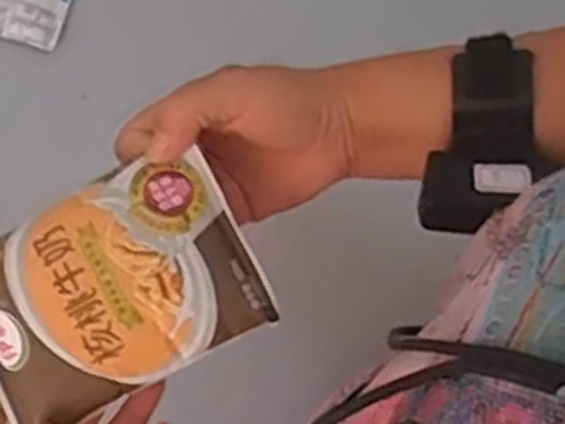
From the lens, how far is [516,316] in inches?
12.32

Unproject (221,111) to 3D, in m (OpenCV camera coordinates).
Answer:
(-0.028, -0.046, 0.429)

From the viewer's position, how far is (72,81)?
69.0cm

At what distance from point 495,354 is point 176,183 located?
18.0 centimetres

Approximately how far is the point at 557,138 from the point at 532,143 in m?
0.01

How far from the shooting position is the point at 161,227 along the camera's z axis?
41.9 centimetres

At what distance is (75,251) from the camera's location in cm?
41.3

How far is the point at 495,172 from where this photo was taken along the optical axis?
42.8 cm

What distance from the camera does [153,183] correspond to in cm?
42.7

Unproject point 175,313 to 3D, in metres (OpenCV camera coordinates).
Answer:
(-0.047, 0.044, 0.410)

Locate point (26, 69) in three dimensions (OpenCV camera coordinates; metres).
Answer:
(-0.191, -0.106, 0.685)

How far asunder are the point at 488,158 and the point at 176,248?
0.483 ft

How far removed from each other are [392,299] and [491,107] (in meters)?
0.29

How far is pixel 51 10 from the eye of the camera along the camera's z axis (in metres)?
0.69

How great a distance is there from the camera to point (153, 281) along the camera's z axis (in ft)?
1.35

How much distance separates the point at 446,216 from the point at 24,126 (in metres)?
0.37

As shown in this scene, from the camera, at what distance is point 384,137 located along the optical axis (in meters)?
0.45

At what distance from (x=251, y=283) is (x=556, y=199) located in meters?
0.15
